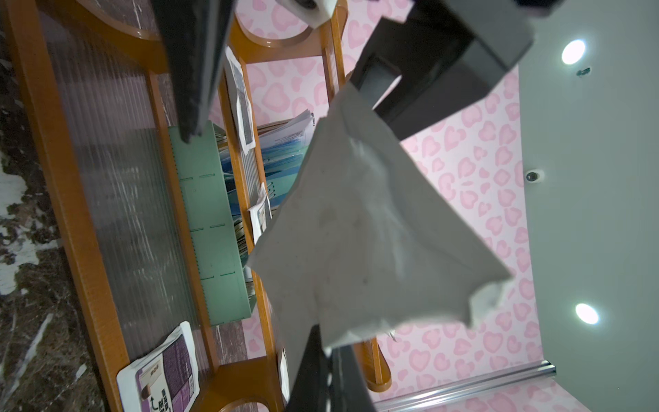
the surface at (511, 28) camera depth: 65 mm
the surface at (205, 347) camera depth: 404 mm
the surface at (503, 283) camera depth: 64 mm
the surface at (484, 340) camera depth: 782 mm
